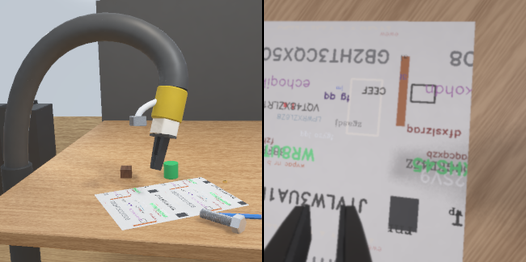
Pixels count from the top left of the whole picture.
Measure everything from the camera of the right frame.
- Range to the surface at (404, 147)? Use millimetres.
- Depth: 167 millimetres.
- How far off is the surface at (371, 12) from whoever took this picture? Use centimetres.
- Around 17.8 centimetres.
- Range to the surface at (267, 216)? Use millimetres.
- The depth is 158 millimetres.
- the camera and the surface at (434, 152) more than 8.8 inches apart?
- no
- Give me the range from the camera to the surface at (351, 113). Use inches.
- Approximately 6.6 inches.
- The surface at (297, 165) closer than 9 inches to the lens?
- yes
